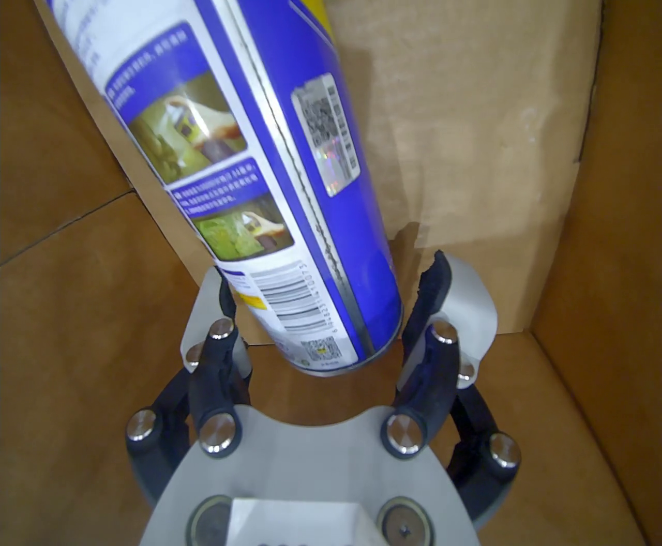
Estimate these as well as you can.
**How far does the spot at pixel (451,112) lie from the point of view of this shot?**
It's about 10.4 cm away.

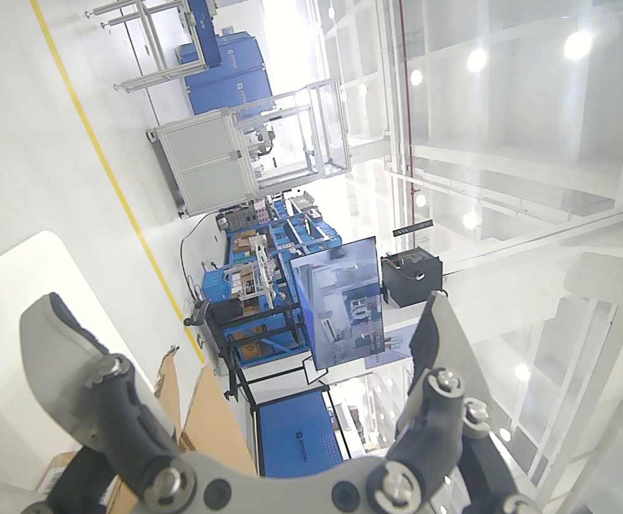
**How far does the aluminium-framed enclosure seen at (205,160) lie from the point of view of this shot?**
It's about 304.5 cm away.

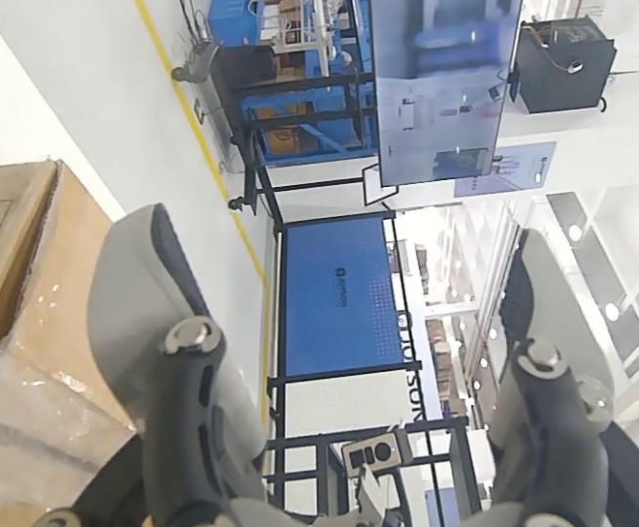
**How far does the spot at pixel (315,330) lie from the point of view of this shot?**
It's about 379.4 cm away.

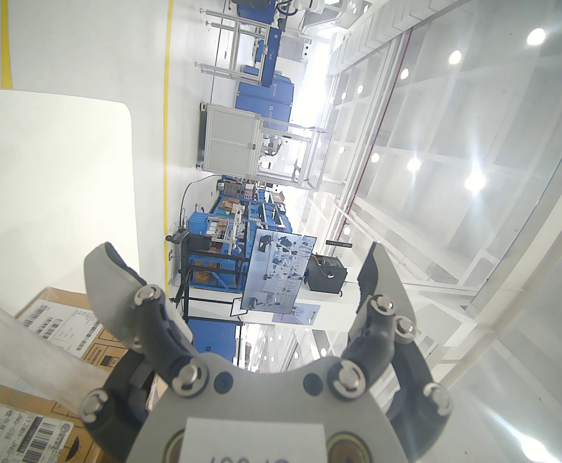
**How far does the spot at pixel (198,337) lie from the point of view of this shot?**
It's about 355.4 cm away.

